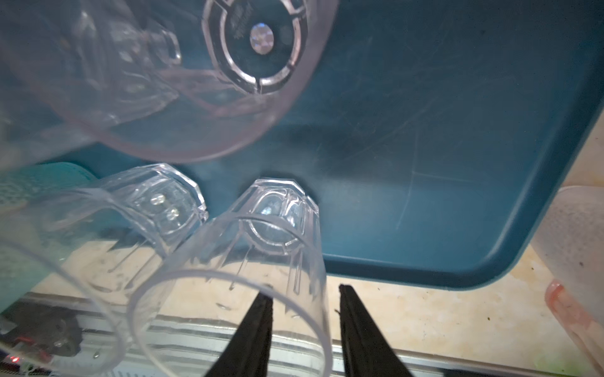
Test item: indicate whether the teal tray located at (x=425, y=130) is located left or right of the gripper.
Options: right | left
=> right
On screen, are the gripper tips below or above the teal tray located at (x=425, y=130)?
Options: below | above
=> below
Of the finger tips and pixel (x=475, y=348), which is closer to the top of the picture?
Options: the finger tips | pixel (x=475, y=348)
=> the finger tips
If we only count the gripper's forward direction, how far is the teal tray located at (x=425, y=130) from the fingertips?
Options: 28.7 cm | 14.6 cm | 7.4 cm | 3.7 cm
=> 7.4 cm
